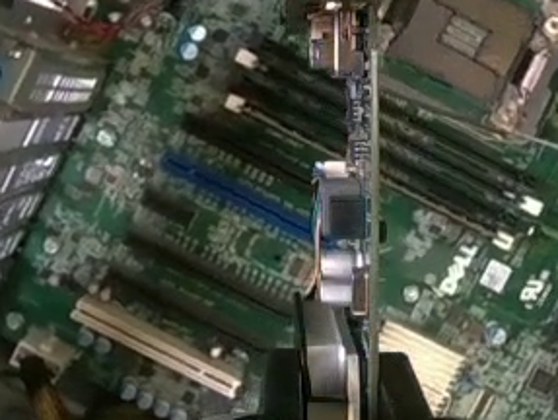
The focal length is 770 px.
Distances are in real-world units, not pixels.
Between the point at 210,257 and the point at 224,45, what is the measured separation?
0.10 meters

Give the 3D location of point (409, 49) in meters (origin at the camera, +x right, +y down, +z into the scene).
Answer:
(0.061, -0.075, 0.354)

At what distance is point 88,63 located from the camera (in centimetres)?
32.3

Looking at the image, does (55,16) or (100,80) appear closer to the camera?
(55,16)

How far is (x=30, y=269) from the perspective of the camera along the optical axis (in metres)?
0.37

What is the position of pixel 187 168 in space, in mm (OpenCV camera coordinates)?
(-42, -20, 356)

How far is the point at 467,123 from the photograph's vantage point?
1.172 ft

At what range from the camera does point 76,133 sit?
36.4 centimetres

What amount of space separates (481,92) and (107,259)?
0.19 m

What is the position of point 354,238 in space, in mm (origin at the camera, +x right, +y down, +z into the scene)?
(15, 5, 149)

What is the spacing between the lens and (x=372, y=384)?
0.438 ft

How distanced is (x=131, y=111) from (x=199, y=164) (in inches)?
1.62

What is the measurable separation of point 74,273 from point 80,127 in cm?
7.1

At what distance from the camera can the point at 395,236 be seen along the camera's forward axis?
369 millimetres

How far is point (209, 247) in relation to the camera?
0.37 meters

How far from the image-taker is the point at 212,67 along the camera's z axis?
0.36 meters

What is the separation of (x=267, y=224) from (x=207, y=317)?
5.3 cm

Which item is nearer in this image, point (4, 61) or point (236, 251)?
point (4, 61)

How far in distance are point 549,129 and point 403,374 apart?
257 millimetres

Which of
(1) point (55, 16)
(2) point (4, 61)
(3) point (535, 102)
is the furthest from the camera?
(3) point (535, 102)

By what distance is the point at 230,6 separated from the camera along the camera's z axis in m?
0.35

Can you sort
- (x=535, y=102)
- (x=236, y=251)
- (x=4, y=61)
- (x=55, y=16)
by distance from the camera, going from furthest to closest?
1. (x=236, y=251)
2. (x=535, y=102)
3. (x=55, y=16)
4. (x=4, y=61)

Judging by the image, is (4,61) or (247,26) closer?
(4,61)
